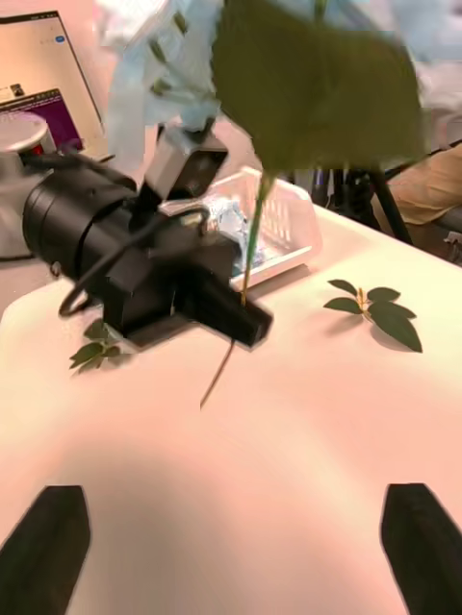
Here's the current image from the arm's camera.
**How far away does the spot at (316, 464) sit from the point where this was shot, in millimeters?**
Close to 356 mm.

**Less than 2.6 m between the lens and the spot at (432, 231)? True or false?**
true

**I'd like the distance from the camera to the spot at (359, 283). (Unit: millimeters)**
Close to 562 mm.

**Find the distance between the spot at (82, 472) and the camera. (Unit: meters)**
Maybe 0.423 m.

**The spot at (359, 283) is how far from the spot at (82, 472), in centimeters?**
Somewhere around 44.5 cm.

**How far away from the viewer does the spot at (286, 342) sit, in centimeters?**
Roughly 50.3 cm from the viewpoint.

